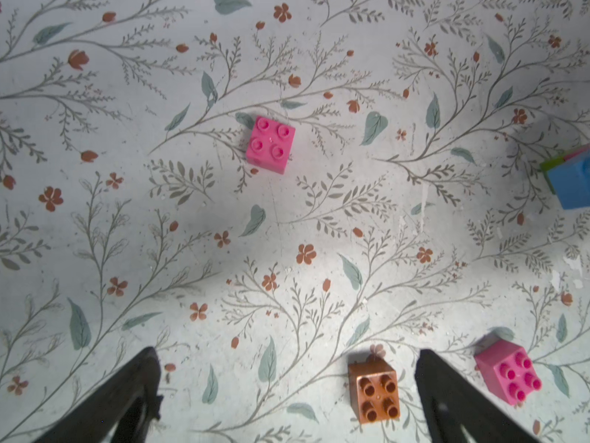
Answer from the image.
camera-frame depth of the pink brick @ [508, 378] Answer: approximately 19.1 centimeters
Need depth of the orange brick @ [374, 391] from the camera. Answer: approximately 17.8 centimeters
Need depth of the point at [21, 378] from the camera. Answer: approximately 17.4 centimeters
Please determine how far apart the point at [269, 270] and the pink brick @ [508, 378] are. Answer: approximately 20.1 centimeters
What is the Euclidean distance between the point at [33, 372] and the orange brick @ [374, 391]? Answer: approximately 24.2 centimeters
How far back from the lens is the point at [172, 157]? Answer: approximately 20.0 centimeters
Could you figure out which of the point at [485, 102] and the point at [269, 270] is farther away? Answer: the point at [485, 102]
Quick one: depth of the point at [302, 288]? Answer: approximately 20.2 centimeters
